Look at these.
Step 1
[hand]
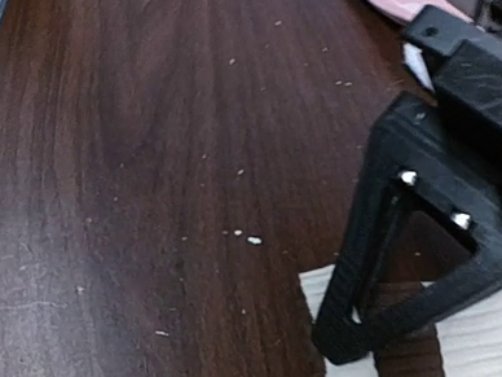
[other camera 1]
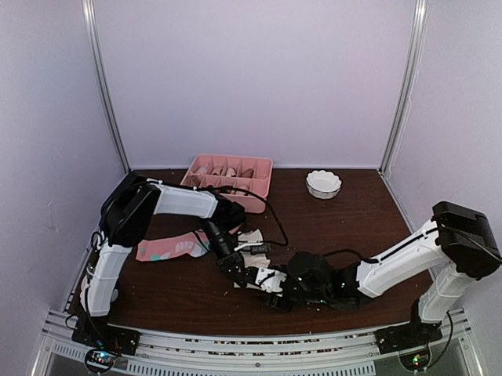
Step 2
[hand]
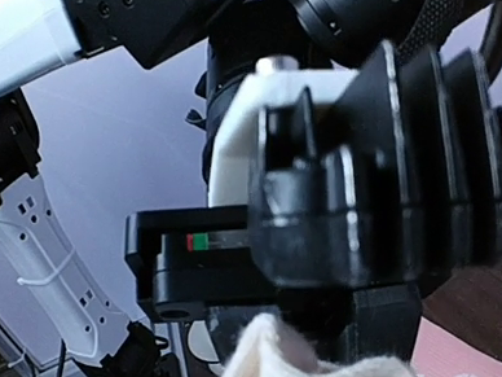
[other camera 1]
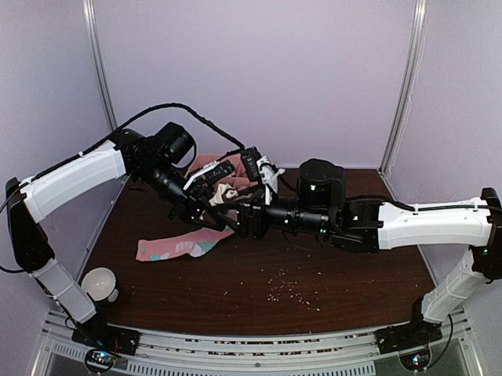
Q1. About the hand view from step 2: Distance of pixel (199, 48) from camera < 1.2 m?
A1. Yes.

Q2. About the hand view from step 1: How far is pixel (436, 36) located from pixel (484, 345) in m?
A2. 0.132 m.

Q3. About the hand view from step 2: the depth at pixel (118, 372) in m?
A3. 0.409 m.

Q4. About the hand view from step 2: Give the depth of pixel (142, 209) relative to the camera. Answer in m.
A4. 0.631 m.

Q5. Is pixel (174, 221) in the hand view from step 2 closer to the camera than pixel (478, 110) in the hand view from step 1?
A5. No.

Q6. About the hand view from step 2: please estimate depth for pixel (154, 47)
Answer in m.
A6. 0.161 m.

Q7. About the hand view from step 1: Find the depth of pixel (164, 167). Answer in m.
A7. 0.183 m.

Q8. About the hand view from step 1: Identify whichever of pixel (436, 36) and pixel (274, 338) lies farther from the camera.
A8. Pixel (274, 338).

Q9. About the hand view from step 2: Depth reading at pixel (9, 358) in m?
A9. 0.636 m.

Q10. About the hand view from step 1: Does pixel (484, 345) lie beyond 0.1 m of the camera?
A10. Yes.

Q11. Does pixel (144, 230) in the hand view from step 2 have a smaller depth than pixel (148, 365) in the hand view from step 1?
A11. Yes.

